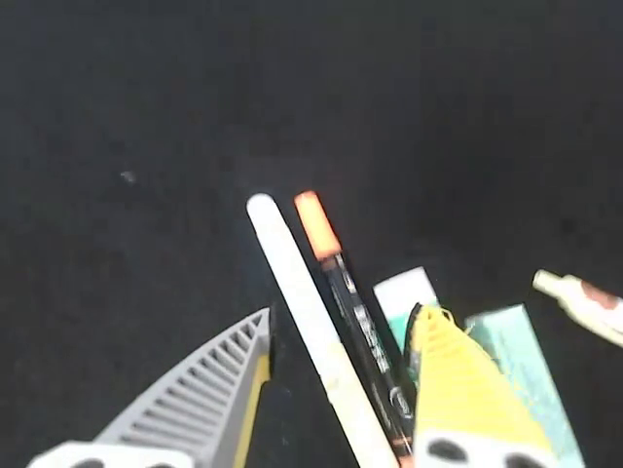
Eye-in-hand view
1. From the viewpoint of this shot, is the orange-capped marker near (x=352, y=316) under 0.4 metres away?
yes
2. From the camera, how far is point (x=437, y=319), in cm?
12.7 centimetres
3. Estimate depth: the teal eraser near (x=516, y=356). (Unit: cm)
17.0 centimetres
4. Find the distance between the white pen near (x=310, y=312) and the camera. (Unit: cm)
16.8 centimetres
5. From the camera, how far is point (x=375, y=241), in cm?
18.6 centimetres
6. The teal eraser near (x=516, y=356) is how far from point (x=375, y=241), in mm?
69 millimetres
